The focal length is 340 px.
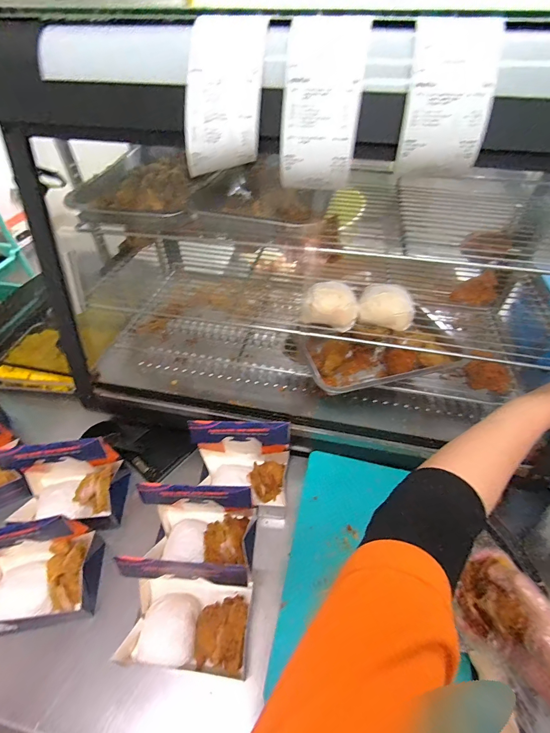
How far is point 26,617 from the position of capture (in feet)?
1.609

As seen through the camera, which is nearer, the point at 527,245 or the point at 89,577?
the point at 89,577

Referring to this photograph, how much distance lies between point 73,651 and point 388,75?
2.739 feet

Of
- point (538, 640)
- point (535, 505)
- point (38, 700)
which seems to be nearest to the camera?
point (538, 640)

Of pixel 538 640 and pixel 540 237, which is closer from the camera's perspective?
pixel 538 640

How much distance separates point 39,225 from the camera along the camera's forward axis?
511 millimetres

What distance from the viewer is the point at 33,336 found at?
0.902m

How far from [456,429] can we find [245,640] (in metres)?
0.484

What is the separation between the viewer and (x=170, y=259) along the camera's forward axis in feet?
3.061

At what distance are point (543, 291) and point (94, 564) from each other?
2.986 feet

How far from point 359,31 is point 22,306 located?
1.075m

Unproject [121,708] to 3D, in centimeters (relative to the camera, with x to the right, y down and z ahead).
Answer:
(-21.0, 46.9, 46.1)

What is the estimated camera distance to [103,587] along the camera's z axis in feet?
1.808

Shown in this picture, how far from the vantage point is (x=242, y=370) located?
70.7cm

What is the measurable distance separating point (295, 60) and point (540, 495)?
30.20 inches

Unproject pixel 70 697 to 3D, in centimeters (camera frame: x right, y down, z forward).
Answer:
(-27.8, 45.0, 45.6)

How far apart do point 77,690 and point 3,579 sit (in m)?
0.201

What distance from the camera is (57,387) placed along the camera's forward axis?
2.661ft

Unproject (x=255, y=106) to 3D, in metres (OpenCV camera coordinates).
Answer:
(-0.022, -0.283, 0.365)

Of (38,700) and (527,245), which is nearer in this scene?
(38,700)

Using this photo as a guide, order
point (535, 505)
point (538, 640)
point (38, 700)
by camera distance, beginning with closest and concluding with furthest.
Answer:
point (538, 640) < point (38, 700) < point (535, 505)

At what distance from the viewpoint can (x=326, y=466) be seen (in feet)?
2.004

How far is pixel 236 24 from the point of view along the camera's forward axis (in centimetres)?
36.4
